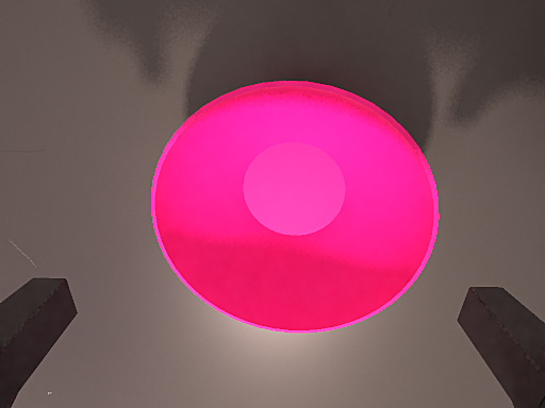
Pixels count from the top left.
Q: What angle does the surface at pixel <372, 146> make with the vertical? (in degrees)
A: around 41°
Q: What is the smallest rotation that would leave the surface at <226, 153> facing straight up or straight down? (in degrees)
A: around 43°
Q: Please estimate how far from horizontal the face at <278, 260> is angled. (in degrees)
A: around 42°
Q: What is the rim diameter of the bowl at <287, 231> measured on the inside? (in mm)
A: around 87 mm
